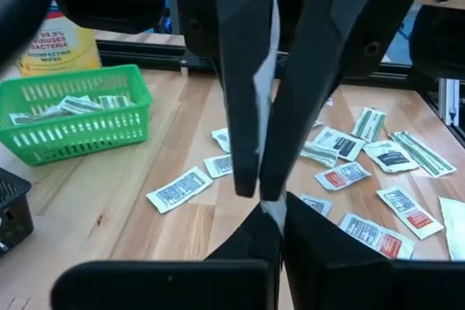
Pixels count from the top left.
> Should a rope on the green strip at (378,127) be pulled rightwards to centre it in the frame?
No
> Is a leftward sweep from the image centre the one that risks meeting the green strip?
No
